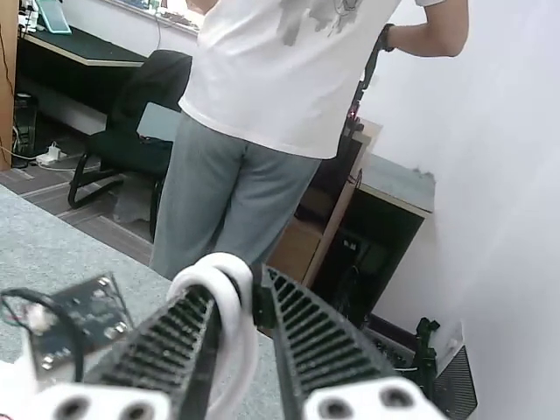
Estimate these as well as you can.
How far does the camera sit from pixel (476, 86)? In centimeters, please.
Looks like 137.6 centimeters.
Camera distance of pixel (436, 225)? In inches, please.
It's about 59.1 inches away.
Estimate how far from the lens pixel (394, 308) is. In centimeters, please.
It's 163.0 centimeters away.
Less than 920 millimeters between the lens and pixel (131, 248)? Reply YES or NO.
NO
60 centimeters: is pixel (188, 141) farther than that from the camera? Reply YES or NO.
YES
